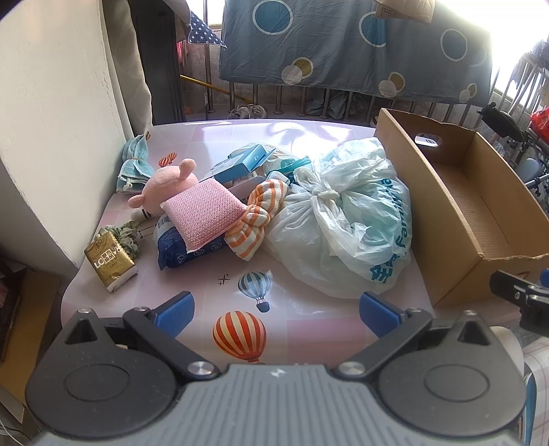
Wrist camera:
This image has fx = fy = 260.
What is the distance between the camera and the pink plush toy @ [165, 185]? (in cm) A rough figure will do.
34 cm.

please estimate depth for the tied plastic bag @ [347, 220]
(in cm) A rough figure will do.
30 cm.

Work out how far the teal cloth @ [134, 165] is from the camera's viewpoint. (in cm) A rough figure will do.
43 cm.

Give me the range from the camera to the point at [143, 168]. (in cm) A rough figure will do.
43 cm.

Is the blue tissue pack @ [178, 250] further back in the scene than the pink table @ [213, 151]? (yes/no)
No.

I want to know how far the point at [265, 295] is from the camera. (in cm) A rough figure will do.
30 cm.

